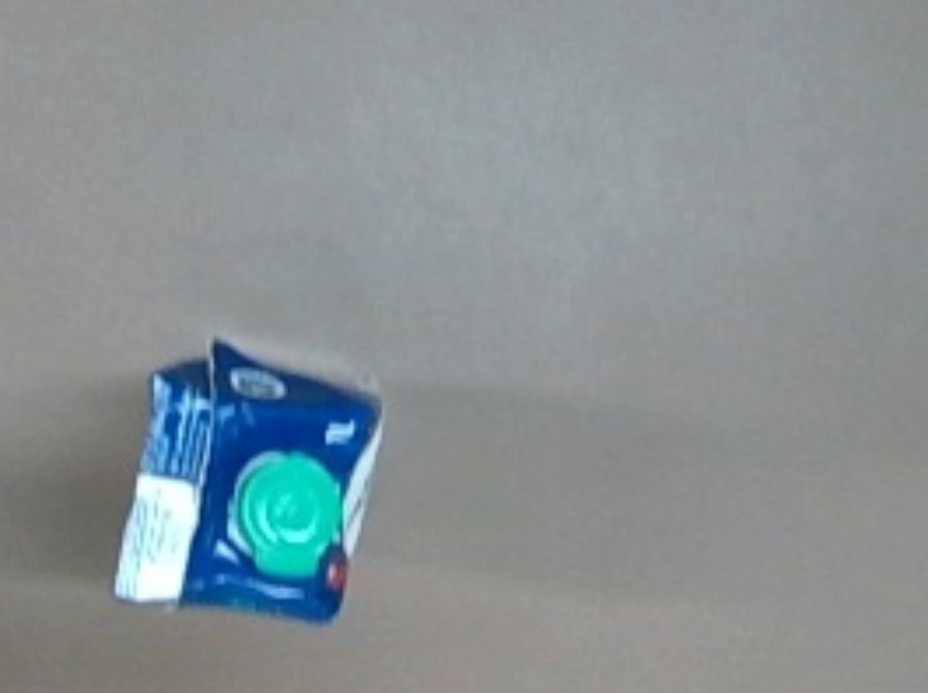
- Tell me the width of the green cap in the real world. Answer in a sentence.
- My estimate is 3.7 centimeters.
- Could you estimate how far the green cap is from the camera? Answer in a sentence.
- Its depth is about 47.5 centimeters.
